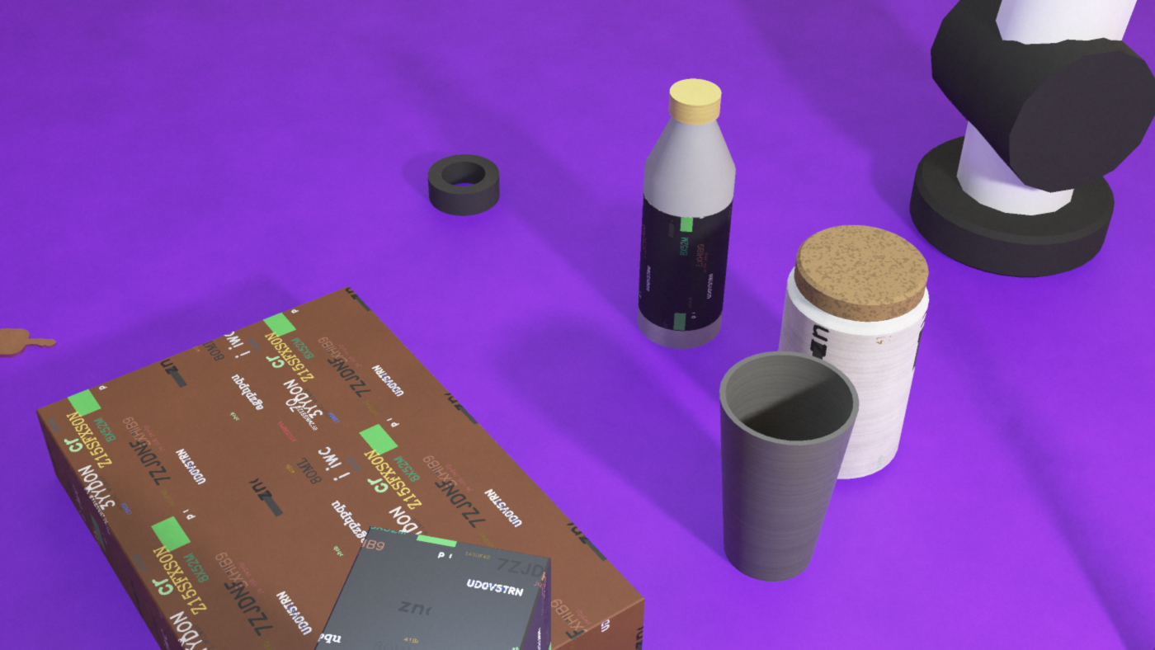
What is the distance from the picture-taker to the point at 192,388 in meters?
0.826

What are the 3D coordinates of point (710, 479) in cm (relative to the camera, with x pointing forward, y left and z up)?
(84.8, -7.8, -9.0)

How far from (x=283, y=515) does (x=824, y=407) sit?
28.7cm

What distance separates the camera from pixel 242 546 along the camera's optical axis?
2.413ft

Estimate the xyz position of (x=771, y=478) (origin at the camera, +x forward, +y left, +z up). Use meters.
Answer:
(0.729, -0.097, -0.077)

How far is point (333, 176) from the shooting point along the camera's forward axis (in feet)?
3.561

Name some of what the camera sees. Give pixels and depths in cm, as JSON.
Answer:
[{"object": "cup", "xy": [777, 472], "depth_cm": 72.5}, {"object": "jar", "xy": [860, 327], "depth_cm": 77.3}]

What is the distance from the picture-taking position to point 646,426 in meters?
0.882

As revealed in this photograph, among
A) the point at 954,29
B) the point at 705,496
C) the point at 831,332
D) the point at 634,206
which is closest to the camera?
the point at 831,332

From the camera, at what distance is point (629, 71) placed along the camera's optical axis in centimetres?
121.0

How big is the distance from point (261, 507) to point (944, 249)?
1.680 ft

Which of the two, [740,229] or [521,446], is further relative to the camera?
[740,229]

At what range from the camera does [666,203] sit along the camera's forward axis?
871mm

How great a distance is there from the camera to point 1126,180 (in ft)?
3.585

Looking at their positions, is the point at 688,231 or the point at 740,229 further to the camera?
the point at 740,229

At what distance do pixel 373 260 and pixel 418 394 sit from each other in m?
0.208

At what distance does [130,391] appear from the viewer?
2.702 ft

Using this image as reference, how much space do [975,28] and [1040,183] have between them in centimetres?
11.1
